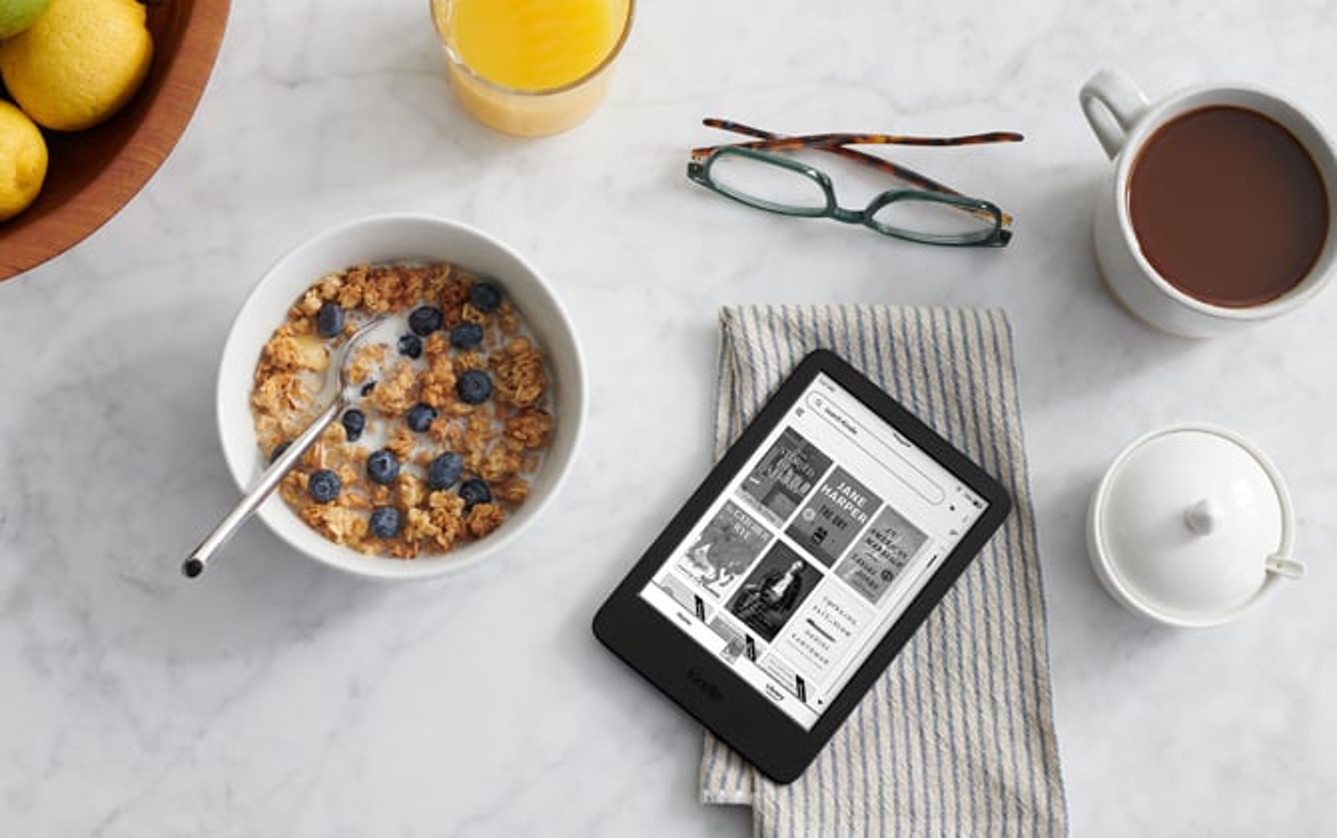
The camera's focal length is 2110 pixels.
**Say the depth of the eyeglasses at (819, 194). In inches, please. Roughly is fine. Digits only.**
37

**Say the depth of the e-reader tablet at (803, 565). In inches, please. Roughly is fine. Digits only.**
36

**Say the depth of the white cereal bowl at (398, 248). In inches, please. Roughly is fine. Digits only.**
35

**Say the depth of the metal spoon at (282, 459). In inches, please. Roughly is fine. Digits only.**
34

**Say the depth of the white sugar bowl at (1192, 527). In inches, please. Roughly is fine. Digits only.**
34

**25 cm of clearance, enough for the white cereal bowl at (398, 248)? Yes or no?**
yes

